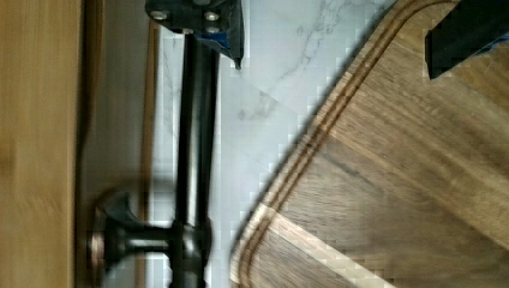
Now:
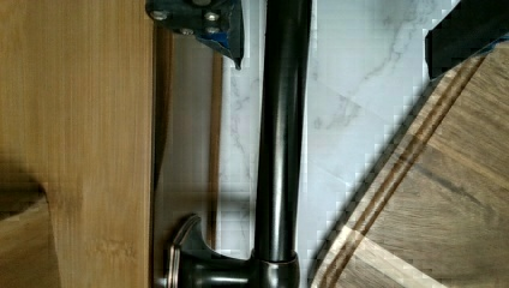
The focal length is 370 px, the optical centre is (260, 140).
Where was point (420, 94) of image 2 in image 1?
[324, 94]
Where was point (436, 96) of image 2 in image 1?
[335, 94]
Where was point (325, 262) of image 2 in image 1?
[245, 236]
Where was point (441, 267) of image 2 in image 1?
[341, 239]
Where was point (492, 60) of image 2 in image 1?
[381, 66]
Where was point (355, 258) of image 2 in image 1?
[270, 232]
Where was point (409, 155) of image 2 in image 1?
[314, 143]
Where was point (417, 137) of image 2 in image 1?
[320, 128]
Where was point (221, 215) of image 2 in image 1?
[154, 196]
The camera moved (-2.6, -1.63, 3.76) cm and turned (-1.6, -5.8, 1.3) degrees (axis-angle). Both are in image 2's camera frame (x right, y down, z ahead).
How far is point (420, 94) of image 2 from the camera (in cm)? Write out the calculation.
Match in image 1: (324, 94)
Lens distortion: small
Without the rotation = (324, 94) rotated by (1.6, 5.8, -1.3) degrees = (363, 80)
Parallax in x = 363 - 420 = -57 px
Pixels from centre = 363 - 260 = 103 px
Depth = (focal length * move right - pixels from centre * move ahead) / parallax = (370 * (-2.6) - 103 * 3.76) / (-57) = (-962 - 387.28) / (-57) = -1349.28 / (-57) = 23.7 cm
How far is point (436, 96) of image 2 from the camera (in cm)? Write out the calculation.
Match in image 1: (335, 94)
Lens distortion: small
Without the rotation = (335, 94) rotated by (1.6, 5.8, -1.3) degrees = (374, 80)
Parallax in x = 374 - 436 = -62 px
Pixels from centre = 374 - 260 = 114 px
Depth = (focal length * move right - pixels from centre * move ahead) / parallax = (370 * (-2.6) - 114 * 3.76) / (-62) = (-962 - 428.64) / (-62) = -1390.64 / (-62) = 22.4 cm
